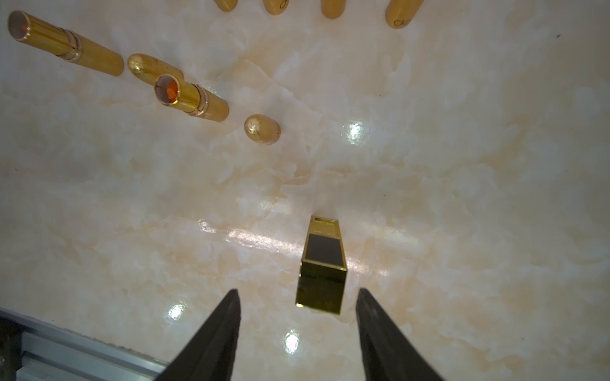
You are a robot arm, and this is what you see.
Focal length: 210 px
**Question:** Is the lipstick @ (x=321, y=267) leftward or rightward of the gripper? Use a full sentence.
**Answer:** To center on the lipstick @ (x=321, y=267), the arm must translate right.

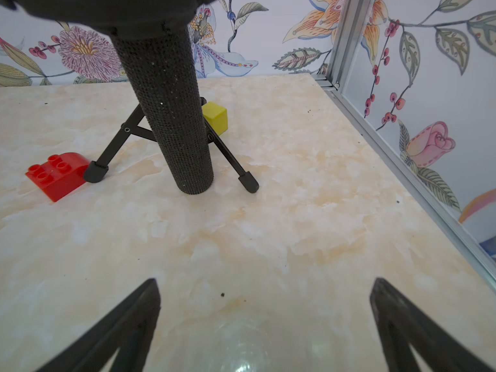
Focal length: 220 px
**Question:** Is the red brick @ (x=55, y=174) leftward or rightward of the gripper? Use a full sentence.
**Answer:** To center on the red brick @ (x=55, y=174), the arm must translate left.

